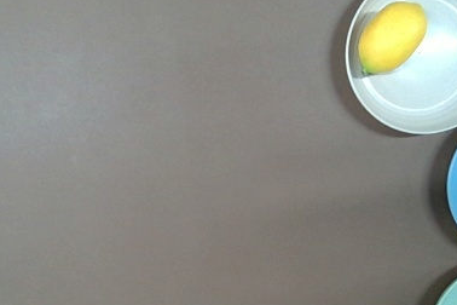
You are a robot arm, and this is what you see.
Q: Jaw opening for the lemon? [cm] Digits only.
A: 6.1
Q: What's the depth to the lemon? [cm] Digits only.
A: 52.2
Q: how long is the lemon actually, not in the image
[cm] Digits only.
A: 8.8
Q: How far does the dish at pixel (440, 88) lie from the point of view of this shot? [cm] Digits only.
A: 58.1
